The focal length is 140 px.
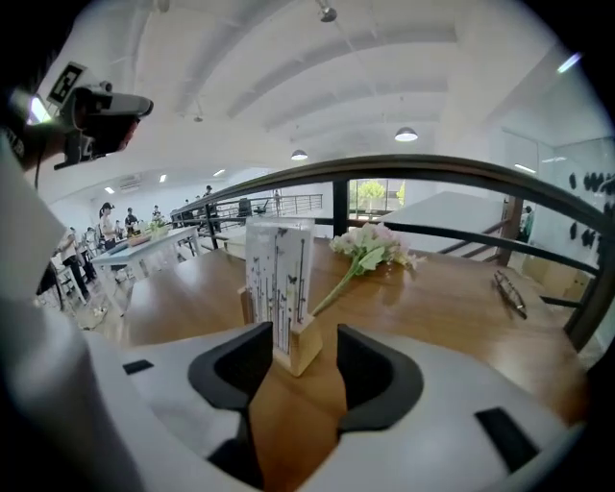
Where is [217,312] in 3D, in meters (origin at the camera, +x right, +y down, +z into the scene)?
(-0.148, 0.104, 0.207)

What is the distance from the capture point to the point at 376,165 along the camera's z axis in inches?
15.91

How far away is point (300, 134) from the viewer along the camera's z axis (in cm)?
437.5

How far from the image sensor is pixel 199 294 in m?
0.252

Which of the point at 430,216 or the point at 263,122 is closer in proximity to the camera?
the point at 430,216

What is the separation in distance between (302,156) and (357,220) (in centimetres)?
426.9

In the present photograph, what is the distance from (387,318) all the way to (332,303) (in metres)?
0.085

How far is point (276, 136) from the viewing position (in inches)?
176.04

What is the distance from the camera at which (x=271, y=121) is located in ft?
11.863

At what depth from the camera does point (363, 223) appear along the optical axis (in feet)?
1.693

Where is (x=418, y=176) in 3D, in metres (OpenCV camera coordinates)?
(0.339, -0.225, 0.353)

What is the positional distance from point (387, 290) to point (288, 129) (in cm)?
571.7

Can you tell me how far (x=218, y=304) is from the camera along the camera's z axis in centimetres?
22.7

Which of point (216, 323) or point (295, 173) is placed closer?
point (216, 323)

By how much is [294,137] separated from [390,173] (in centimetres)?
580.0

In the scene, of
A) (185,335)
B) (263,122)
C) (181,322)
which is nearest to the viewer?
(185,335)

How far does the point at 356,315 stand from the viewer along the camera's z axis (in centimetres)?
18.8

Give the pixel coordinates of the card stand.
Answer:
(279,287)
